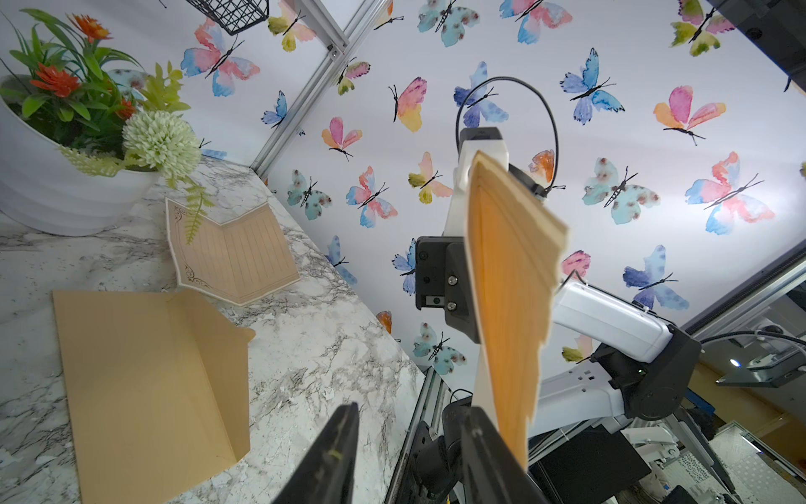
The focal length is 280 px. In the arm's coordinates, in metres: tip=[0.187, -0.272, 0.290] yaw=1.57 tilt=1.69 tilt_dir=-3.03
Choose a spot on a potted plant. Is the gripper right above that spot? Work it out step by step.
Potted plant: pixel (78, 108)
Where the gripper would land: below the picture
Offset right in the picture: about -0.308 m
Offset up in the picture: about 0.216 m
Picture right, in the arm's axes = (cos(yaw), sin(yaw)) = (cos(1.57), sin(1.57)) = (0.001, 1.000)
Picture up, in the arm's axes = (-sin(yaw), cos(yaw)) = (-1.000, 0.001)
Move = offset right * picture right + offset up * picture up = -0.308 * (0.001, 1.000) + 0.216 * (-1.000, 0.001) = (-0.216, -0.308) m
New position = tip + move = (0.187, -0.272) + (-0.216, -0.308) = (-0.029, -0.580) m
Distance to move = sqrt((-0.216)^2 + (-0.308)^2) = 0.376 m
Lined up (within 0.02 m)? 0.376 >= 0.02, so no
